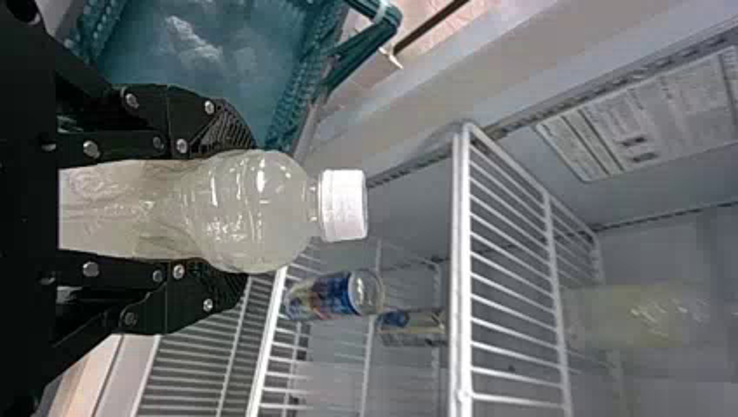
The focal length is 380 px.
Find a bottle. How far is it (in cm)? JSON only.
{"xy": [234, 209], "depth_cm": 14.1}
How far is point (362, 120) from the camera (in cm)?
37.3
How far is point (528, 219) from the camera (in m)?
0.430
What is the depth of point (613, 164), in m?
0.389
